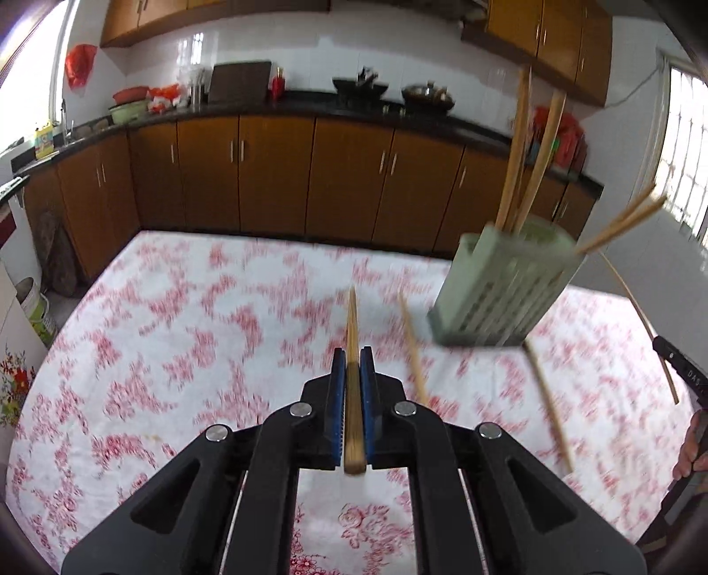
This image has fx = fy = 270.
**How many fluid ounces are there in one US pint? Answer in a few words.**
16 fluid ounces

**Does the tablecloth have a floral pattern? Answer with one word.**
Yes

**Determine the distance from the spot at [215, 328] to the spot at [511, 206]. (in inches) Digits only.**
10.9

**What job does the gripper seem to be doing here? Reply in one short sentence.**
It seems to be picking up wooden sticks from the table, probably to put them in the green holder.

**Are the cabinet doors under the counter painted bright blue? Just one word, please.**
No

